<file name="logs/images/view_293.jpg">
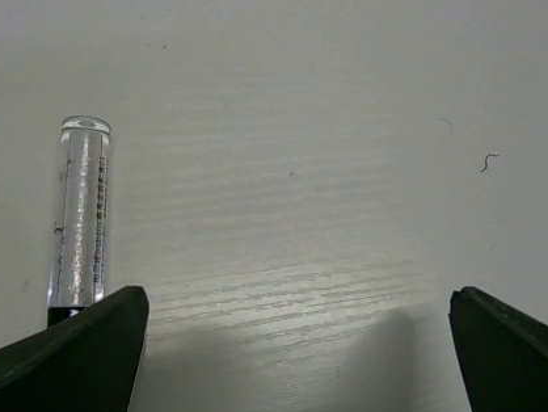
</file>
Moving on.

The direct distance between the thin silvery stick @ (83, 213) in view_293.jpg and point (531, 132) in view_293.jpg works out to 16.5 cm.
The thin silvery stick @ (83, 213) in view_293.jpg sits 15.9 cm from the camera.
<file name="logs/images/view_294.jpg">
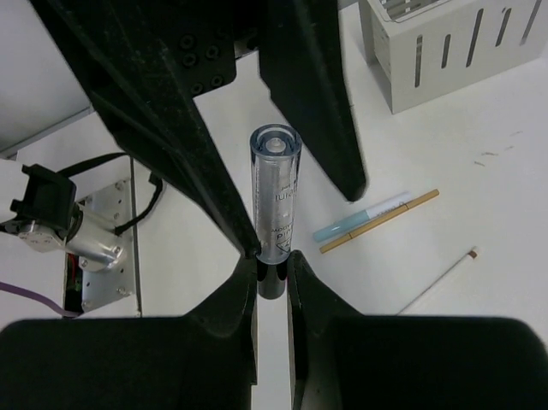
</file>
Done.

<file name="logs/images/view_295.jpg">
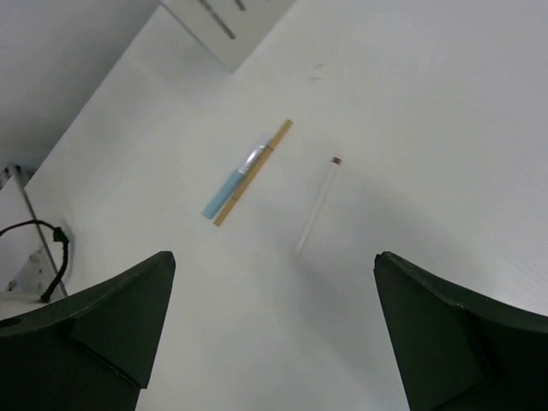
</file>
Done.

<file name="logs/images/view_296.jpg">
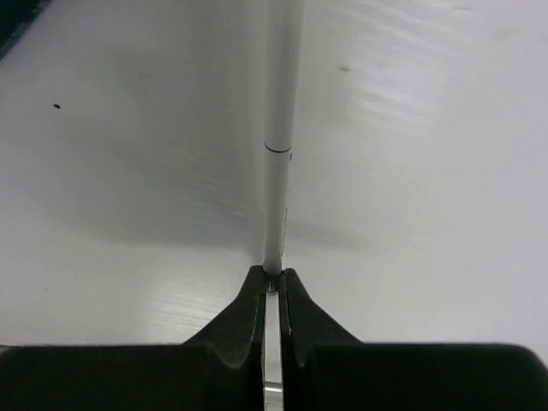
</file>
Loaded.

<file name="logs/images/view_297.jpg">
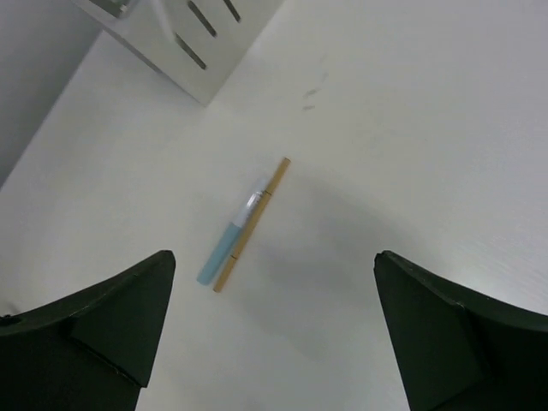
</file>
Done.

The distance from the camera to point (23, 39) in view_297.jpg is 49.6 cm.
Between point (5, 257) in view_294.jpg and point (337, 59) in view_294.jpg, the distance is 69.2 cm.
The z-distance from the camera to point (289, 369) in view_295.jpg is 33.1 cm.
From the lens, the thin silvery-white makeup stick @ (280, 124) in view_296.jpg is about 11.3 cm away.
